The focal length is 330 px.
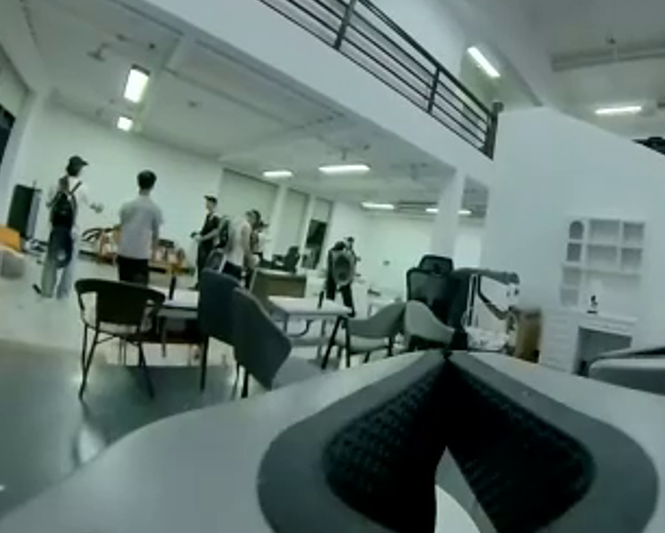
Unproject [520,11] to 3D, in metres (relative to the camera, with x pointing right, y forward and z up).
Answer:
(3.195, 4.153, 4.632)

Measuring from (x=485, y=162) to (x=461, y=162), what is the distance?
0.657 metres

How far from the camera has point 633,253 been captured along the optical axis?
9.319 ft

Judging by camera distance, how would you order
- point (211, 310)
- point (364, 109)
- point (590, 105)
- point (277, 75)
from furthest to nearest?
point (590, 105), point (364, 109), point (277, 75), point (211, 310)

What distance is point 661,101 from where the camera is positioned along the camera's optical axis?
14.197 ft

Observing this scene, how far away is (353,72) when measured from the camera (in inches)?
113.61

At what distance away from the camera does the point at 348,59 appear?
2.819 m

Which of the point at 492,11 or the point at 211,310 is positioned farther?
the point at 492,11

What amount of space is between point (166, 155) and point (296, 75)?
470.2 cm

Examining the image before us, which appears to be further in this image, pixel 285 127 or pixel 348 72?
pixel 285 127

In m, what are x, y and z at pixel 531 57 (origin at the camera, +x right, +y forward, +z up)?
(3.677, 4.693, 4.006)

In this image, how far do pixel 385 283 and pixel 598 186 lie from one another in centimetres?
399.3

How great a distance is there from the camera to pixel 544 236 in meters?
3.775

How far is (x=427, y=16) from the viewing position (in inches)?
138.61

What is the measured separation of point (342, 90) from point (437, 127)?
1478mm

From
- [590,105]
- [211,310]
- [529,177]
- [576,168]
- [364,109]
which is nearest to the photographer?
[211,310]

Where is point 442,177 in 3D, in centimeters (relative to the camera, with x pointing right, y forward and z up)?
(162.5, 467.3, 133.3)

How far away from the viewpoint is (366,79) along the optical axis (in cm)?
298.0

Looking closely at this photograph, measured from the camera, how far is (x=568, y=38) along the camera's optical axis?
4.204m

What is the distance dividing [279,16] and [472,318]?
3472mm

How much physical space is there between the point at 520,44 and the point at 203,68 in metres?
5.297

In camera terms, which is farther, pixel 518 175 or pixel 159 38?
pixel 518 175

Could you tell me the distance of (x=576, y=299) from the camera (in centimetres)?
335.7
